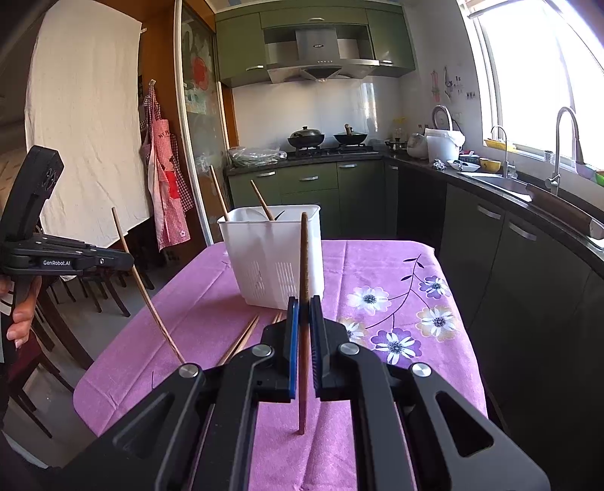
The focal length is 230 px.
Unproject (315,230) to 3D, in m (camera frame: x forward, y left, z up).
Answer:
(0.301, -0.020, 0.024)

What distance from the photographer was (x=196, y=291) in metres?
0.447

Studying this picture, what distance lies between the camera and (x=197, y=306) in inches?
15.79

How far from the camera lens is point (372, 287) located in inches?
15.52

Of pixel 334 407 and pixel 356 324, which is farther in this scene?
pixel 356 324

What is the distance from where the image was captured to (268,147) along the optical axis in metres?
2.137

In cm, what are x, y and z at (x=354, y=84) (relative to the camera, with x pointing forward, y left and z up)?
(187.6, -55.3, 167.6)

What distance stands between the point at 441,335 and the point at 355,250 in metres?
0.291

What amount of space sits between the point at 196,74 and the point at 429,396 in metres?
1.837

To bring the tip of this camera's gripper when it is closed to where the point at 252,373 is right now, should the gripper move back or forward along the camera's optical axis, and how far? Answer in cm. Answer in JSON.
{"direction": "back", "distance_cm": 5.9}

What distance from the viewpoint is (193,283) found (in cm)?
47.6

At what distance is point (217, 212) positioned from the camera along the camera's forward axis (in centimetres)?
156.3

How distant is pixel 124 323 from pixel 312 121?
245.9 centimetres

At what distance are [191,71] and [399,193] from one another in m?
1.696

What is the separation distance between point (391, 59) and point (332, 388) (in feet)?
7.633

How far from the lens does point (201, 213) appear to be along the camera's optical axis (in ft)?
4.259

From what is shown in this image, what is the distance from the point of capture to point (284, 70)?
1.510m

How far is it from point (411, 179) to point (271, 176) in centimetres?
105.4

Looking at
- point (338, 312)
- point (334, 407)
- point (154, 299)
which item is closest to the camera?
point (334, 407)

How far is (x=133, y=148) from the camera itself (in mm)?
1006

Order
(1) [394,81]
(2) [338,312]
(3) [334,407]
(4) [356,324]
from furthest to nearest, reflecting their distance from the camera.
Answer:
(1) [394,81] > (2) [338,312] > (4) [356,324] > (3) [334,407]

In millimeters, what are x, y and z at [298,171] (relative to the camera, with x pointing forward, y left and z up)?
(1768, 13, 617)

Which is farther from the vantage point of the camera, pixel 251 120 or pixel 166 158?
pixel 251 120

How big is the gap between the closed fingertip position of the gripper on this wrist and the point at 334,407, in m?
0.165

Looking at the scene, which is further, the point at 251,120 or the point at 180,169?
the point at 251,120

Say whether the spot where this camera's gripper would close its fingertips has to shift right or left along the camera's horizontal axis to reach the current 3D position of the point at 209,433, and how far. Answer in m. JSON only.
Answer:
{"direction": "left", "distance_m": 0.025}

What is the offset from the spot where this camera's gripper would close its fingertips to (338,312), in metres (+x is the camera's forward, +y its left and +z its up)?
(0.222, -0.059, -0.063)
